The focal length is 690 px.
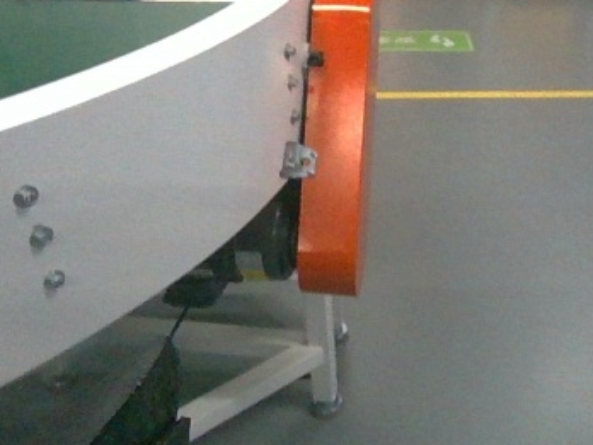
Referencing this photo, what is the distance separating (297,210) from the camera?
38.98 inches

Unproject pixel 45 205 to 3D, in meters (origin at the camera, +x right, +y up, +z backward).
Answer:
(-0.214, 0.016, -0.634)

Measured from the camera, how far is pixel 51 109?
61.8 cm

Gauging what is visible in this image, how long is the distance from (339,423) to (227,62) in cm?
83.2

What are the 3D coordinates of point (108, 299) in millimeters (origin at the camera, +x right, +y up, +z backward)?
(-182, -74, -718)

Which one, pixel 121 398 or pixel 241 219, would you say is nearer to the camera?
pixel 121 398

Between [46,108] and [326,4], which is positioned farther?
[326,4]

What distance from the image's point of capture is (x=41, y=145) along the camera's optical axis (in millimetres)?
616

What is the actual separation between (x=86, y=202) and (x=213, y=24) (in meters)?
0.265

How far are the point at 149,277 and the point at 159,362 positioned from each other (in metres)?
0.668

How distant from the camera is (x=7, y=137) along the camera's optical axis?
59.4 cm

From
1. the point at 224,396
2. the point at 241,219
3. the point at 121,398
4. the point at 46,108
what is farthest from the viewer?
the point at 224,396

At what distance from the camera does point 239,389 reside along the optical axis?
1.236 m

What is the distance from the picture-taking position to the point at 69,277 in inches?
26.60

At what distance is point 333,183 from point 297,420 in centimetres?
61.2

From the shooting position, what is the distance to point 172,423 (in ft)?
0.422

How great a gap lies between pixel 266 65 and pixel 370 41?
0.188m

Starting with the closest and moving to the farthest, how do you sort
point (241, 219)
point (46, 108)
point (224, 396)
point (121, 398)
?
1. point (121, 398)
2. point (46, 108)
3. point (241, 219)
4. point (224, 396)

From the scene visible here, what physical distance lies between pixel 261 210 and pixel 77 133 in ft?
1.253

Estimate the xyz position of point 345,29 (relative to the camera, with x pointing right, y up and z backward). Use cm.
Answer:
(6.6, 26.4, -93.3)

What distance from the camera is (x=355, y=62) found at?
93.6cm

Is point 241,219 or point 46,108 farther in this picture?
point 241,219

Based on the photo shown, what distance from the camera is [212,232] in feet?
2.698
